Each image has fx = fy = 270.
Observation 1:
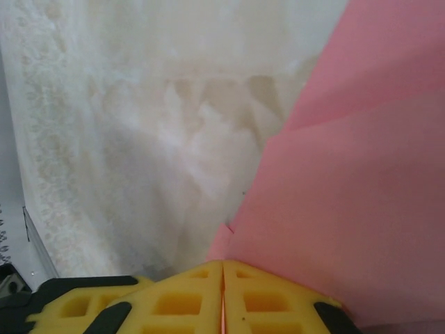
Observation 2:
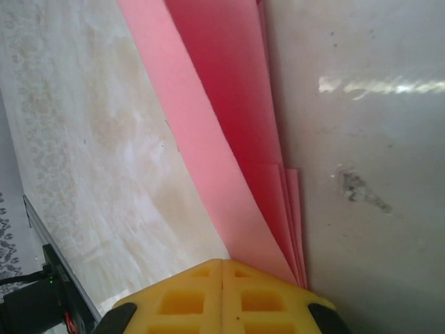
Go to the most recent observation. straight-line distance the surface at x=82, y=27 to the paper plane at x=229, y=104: 4.8 in
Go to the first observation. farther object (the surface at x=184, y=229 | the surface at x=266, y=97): the surface at x=184, y=229
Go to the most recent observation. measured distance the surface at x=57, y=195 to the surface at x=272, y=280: 11.5 in
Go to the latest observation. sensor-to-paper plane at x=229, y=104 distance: 3.0 in
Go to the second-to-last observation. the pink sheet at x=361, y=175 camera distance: 2.2 in
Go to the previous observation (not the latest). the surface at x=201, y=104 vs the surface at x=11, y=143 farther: the surface at x=11, y=143
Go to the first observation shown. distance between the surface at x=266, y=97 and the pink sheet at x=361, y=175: 1.2 in
